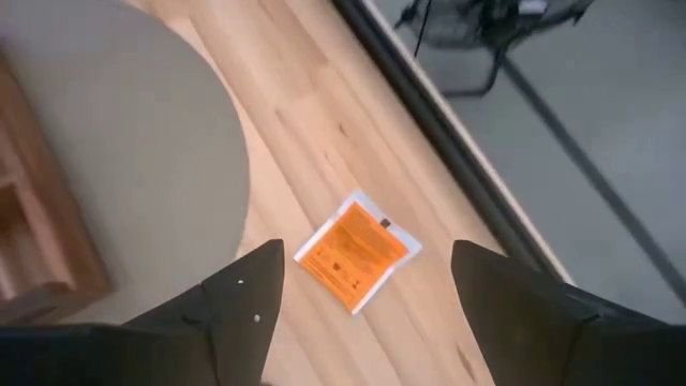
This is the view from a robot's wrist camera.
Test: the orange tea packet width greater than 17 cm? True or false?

false

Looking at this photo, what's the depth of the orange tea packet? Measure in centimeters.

27.8 cm

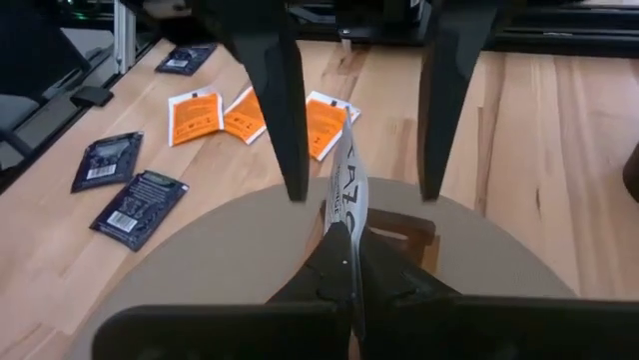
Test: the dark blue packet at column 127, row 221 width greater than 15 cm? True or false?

false

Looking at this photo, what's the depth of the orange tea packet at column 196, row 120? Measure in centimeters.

37.2 cm

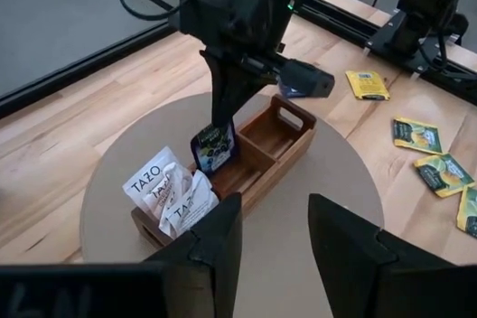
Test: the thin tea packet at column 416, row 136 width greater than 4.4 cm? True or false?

true

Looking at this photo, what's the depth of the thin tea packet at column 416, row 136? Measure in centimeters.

47.3 cm

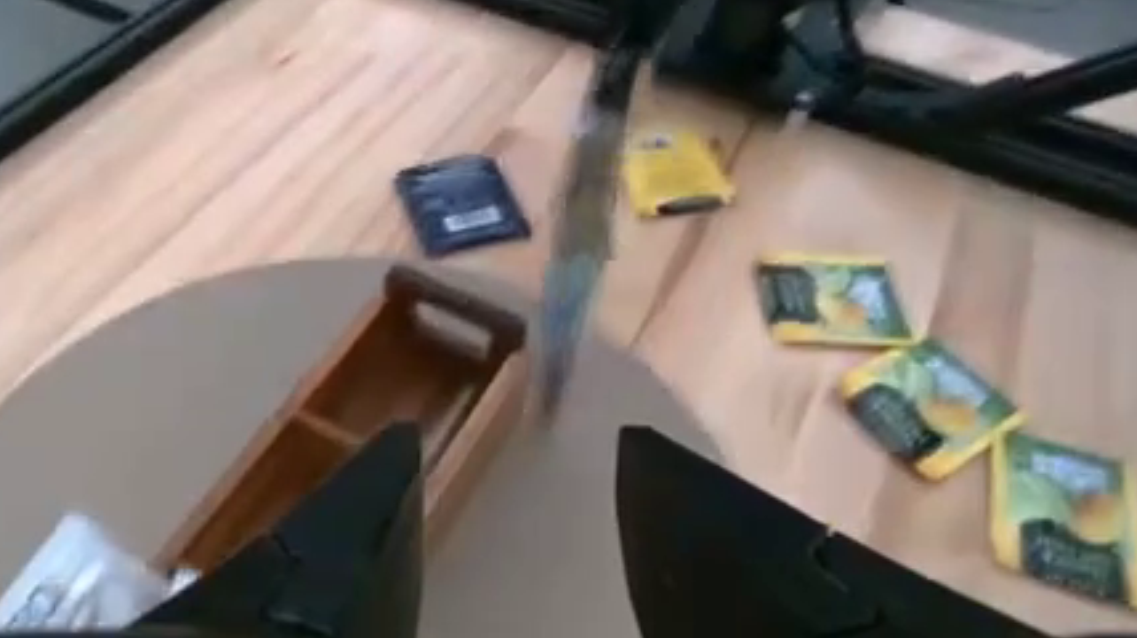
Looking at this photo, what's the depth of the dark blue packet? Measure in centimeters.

51.4 cm

